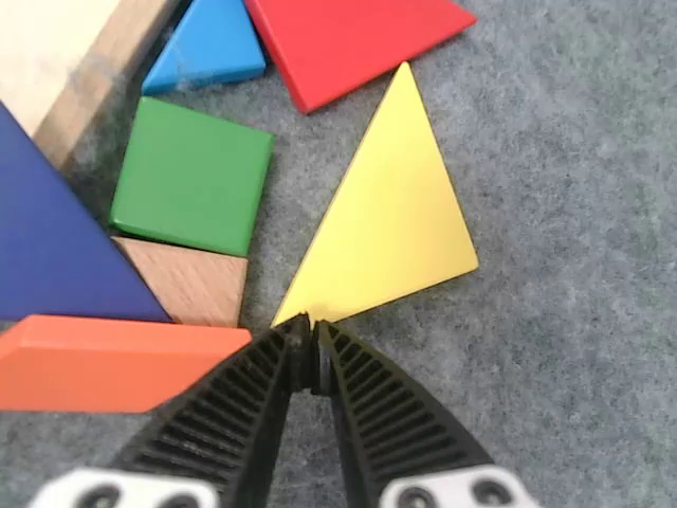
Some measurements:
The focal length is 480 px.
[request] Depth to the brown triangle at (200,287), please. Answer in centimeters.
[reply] ~12.5 cm
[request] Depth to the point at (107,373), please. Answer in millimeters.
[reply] ~111 mm
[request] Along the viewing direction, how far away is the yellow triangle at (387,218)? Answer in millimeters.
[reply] ~142 mm
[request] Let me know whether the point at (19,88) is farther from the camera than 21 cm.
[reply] no
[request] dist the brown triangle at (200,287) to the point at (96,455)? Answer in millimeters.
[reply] ~50 mm
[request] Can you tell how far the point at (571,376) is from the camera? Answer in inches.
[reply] ~6.3 in
